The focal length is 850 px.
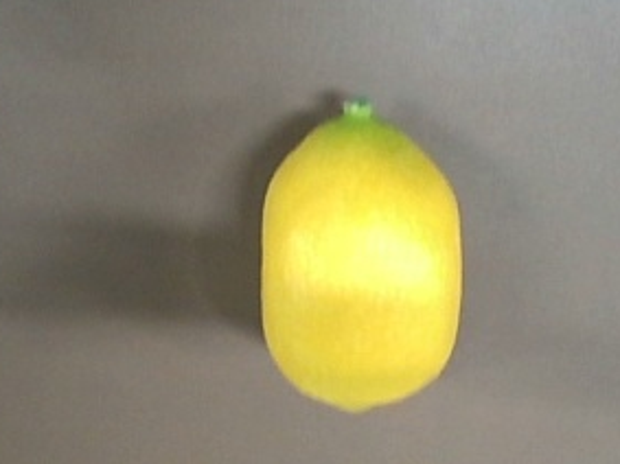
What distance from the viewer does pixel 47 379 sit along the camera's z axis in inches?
11.70

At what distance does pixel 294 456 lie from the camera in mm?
306

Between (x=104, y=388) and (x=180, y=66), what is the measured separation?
0.385ft

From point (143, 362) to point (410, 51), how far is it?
0.139 metres

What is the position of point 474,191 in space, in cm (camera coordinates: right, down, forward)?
(5.2, -1.3, 27.3)

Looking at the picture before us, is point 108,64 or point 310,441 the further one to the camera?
point 310,441

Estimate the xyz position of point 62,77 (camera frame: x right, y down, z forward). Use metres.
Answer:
(-0.077, -0.048, 0.262)

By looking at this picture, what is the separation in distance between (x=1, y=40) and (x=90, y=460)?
5.99 inches

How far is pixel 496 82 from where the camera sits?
26.1cm

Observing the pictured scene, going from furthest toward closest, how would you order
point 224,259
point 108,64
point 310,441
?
point 310,441
point 224,259
point 108,64

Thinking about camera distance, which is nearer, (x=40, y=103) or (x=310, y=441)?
(x=40, y=103)

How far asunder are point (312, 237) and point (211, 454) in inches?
4.77

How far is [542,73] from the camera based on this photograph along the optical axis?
0.260 m

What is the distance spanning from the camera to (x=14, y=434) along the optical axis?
11.99 inches

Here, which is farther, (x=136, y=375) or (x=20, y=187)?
(x=136, y=375)

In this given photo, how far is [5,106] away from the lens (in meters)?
0.265

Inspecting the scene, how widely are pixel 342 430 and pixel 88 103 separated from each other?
0.142 metres

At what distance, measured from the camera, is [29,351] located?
11.55 inches

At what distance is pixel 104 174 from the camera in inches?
10.72

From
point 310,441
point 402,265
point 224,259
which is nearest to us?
point 402,265

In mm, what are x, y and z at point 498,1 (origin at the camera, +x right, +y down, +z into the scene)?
(56, -69, 253)

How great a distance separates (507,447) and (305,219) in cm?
13.4

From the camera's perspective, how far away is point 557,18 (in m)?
0.255
